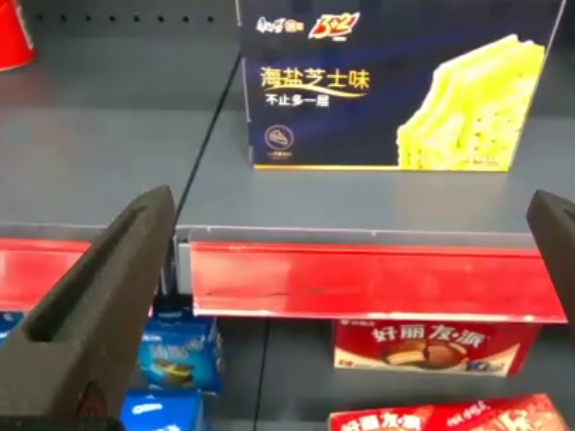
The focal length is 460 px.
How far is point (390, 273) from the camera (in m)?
0.251
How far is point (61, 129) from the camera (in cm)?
33.3
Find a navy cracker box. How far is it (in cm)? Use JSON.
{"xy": [394, 60], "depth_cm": 25.0}
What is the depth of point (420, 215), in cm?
26.1
